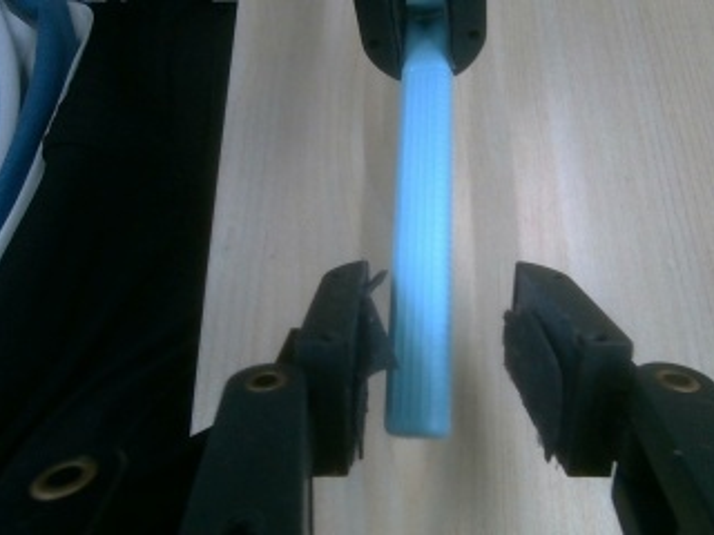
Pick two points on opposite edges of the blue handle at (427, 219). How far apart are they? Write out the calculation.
Real span ≈ 1.3 cm
Edge pixels: (396, 219), (452, 219)
Apparent span = 452 - 396 = 56 px
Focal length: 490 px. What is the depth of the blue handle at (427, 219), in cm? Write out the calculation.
Distance from the camera = focal length × real span / apparent span = 490 × 1.3 / 56 = 11.4 cm
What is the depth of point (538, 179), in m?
0.154
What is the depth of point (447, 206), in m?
0.111
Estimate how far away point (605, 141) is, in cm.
15.6
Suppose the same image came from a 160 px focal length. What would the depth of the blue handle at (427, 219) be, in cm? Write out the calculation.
Distance from the camera = focal length × real span / apparent span = 160 × 1.3 / 56 = 3.7 cm
